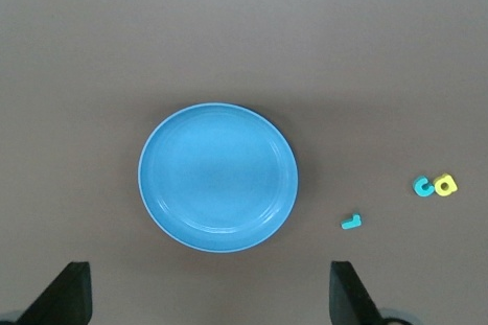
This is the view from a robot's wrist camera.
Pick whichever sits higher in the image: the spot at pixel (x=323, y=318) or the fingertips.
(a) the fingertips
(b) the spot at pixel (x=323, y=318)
a
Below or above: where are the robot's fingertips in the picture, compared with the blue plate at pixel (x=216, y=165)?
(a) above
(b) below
b
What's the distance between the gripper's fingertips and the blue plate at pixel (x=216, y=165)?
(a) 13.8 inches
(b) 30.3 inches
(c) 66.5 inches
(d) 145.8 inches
a
